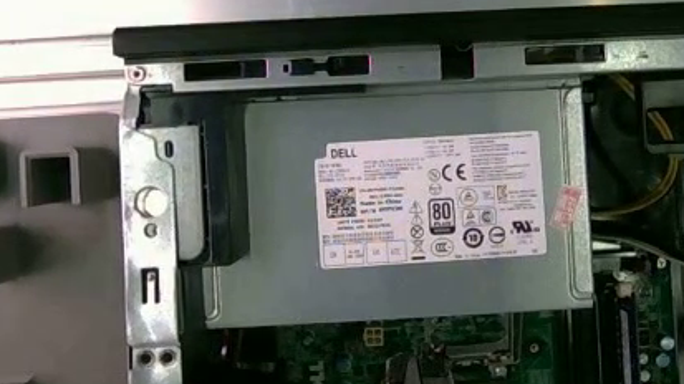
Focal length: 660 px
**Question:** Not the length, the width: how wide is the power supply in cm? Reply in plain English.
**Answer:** I'd say 7.6 centimeters.

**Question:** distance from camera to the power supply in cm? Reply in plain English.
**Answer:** Maybe 22.4 centimeters.

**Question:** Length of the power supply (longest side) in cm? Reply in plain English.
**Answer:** I make the power supply about 11.5 centimeters.

